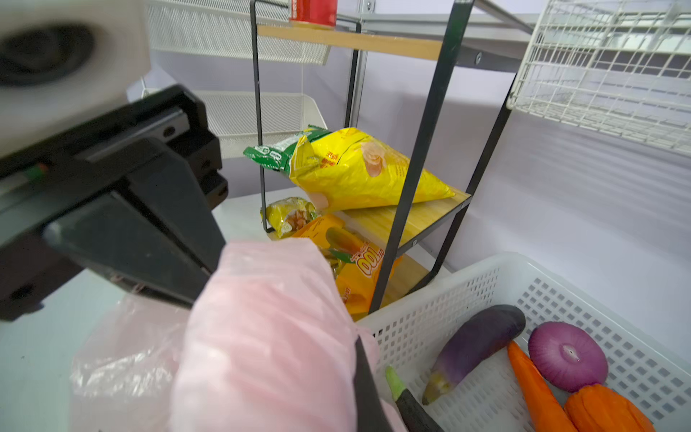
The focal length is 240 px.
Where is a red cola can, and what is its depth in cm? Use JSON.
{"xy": [303, 17], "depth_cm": 30.7}
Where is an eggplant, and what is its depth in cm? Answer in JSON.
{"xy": [493, 327], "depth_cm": 33.8}
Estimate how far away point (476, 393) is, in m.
0.306
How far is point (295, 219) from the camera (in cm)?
46.7
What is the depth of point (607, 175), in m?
0.306
